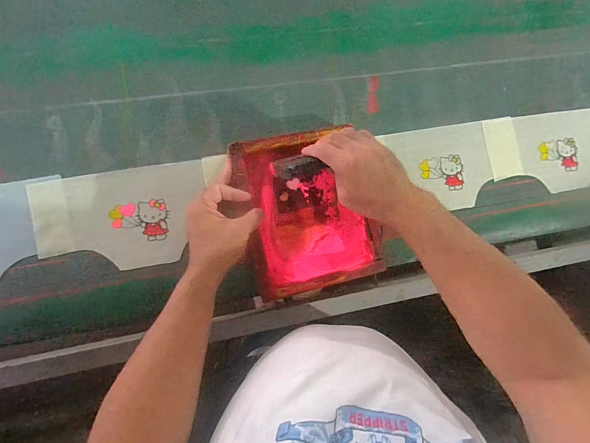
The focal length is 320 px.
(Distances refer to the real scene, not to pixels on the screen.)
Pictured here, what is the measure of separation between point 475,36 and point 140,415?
807 mm

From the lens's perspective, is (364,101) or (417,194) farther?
(364,101)

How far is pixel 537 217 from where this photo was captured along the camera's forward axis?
0.606 meters

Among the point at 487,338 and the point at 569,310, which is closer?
the point at 487,338

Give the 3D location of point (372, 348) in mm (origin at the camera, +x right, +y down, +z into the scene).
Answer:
(95, 155, 390)

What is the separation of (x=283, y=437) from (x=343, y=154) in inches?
11.94

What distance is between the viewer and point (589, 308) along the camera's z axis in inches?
39.81

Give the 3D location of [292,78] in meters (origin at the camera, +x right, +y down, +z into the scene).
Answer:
(-0.004, -0.247, 0.560)

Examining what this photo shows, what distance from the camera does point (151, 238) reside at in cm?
50.4

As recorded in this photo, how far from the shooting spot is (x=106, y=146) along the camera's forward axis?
508 mm

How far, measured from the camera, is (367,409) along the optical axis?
0.309 meters

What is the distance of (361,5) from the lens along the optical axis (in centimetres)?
58.9

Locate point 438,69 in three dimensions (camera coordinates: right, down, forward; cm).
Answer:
(25.8, -27.2, 57.6)

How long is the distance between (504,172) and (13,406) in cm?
214.9

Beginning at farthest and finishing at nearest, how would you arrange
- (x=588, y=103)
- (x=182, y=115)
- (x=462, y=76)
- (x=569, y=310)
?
(x=569, y=310) > (x=588, y=103) > (x=462, y=76) > (x=182, y=115)

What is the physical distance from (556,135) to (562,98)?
0.082m

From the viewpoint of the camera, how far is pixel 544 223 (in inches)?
24.02

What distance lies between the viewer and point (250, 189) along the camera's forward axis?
51.0cm

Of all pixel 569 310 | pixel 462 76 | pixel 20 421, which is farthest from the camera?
pixel 20 421

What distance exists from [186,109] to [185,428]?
456 millimetres

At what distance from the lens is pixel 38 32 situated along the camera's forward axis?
51.0cm

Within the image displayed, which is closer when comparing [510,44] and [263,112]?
[263,112]

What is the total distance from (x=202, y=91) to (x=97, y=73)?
161mm
